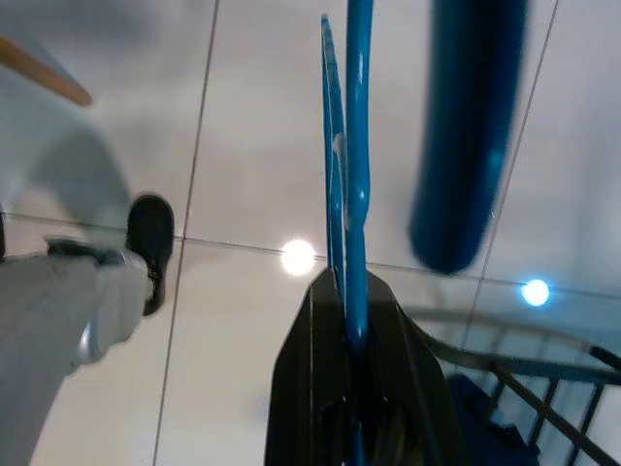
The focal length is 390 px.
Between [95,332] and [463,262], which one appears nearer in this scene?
[95,332]

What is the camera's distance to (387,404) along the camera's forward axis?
6.3cm

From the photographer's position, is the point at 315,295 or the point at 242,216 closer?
the point at 315,295

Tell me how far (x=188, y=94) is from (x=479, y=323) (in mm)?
654

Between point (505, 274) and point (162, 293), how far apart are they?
0.606 metres

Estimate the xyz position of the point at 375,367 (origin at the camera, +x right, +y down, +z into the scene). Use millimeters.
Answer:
(11, 24, 67)

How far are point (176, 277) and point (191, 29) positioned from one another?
376 millimetres

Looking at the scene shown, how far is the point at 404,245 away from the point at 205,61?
0.429 meters

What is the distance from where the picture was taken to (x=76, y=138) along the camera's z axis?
573 mm

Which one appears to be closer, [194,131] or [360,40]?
[360,40]

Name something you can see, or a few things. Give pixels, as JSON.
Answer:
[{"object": "thin blue plastic hanger", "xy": [358, 146]}]

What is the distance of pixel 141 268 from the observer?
487mm

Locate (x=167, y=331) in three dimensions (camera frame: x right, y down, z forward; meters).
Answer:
(-0.241, 0.173, 0.650)

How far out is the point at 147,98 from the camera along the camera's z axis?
22.76 inches

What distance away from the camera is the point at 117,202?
0.600 m

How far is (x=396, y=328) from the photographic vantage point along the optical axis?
0.074m

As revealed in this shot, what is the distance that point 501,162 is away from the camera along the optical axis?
680 mm

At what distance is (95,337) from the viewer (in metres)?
0.317
